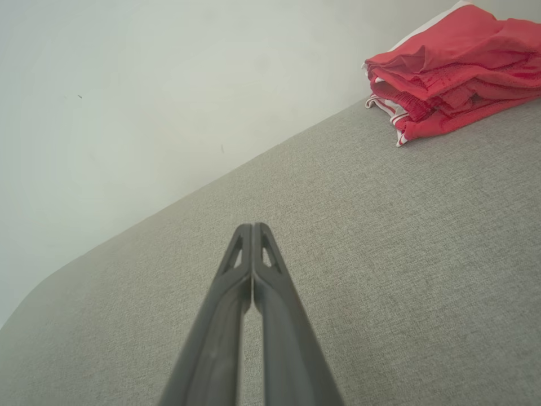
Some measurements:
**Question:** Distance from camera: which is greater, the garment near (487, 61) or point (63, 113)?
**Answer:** point (63, 113)

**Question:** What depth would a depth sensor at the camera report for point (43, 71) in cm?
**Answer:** approx. 54.1 centimetres

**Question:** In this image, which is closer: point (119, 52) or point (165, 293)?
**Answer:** point (165, 293)

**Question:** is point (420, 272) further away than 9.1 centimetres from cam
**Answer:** yes

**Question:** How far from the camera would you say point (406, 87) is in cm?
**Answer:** approx. 28.0 centimetres

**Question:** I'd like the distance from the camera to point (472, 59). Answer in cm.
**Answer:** approx. 23.7 centimetres

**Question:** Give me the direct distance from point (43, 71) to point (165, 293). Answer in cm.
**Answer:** approx. 56.2 centimetres

